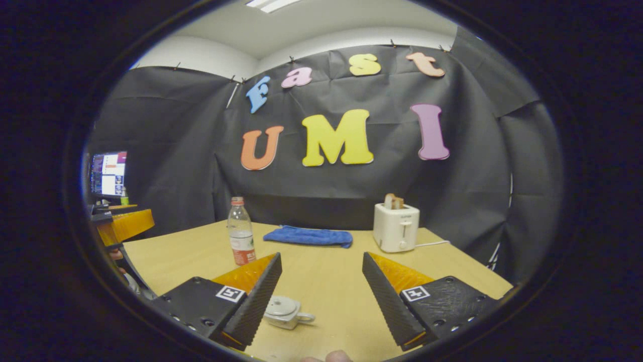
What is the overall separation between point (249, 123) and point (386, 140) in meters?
0.927

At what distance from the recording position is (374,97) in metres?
0.691

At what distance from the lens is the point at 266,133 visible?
927 millimetres

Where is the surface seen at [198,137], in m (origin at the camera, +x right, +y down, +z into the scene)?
(-0.964, -0.423, 0.899)

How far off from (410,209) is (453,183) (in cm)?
33.0

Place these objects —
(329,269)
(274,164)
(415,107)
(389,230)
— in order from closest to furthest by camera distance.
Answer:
(329,269)
(389,230)
(415,107)
(274,164)

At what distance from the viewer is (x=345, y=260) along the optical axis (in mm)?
437

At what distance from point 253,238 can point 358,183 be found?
0.539 metres

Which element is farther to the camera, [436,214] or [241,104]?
[241,104]

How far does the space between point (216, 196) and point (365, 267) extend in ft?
4.016

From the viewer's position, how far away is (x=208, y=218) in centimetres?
95.3

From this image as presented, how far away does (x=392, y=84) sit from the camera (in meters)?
0.646

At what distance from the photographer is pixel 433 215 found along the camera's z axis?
1.971 feet

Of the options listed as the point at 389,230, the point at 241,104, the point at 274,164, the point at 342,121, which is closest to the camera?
the point at 389,230

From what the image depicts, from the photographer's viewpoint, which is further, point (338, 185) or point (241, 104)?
point (241, 104)

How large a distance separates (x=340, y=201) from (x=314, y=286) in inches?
18.68

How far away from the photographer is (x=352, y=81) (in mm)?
738

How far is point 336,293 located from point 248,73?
203.7 centimetres

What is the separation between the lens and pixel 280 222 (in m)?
0.836

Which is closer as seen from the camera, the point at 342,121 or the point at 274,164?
the point at 342,121

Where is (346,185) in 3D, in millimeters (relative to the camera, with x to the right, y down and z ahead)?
(106, -1, 726)

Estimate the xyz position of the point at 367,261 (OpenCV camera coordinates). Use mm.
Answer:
(40, 78, 126)

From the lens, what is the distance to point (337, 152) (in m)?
0.752
